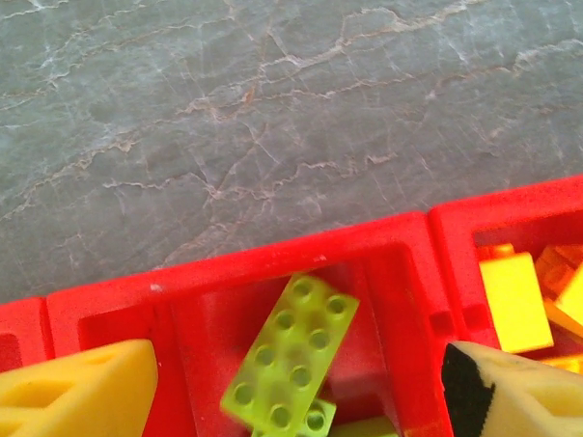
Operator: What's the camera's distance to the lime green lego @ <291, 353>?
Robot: 15.4 cm.
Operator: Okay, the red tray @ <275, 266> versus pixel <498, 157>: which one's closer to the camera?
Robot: The red tray @ <275, 266>.
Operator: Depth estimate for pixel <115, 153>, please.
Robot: 19.8 cm.
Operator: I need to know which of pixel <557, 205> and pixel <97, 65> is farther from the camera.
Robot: Pixel <97, 65>.
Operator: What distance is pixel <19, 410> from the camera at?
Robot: 6.3 cm.
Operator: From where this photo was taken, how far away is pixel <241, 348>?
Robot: 18.6 cm.
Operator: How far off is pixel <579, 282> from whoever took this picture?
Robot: 15.6 cm.
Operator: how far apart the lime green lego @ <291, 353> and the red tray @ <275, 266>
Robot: 5.7 cm.
